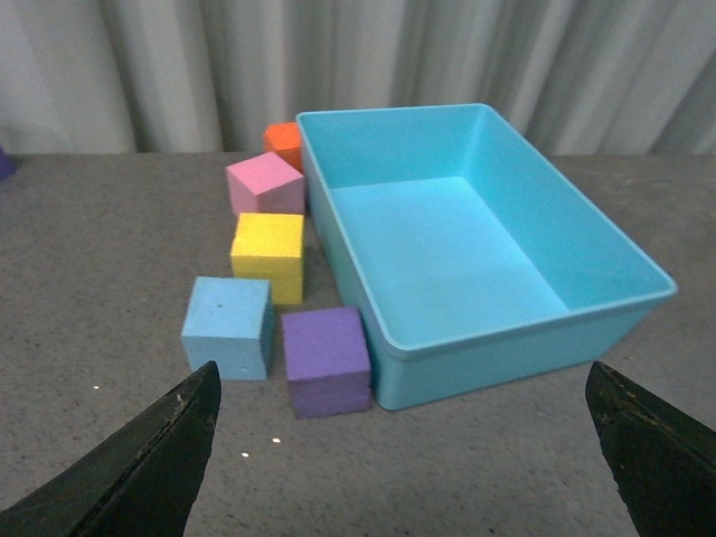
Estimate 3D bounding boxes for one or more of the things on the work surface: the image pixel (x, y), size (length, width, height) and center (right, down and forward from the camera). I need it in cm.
1. purple block: [328, 363]; [6.1, 5.9, 6.1]; [-2.6, 7.6, 34.4] cm

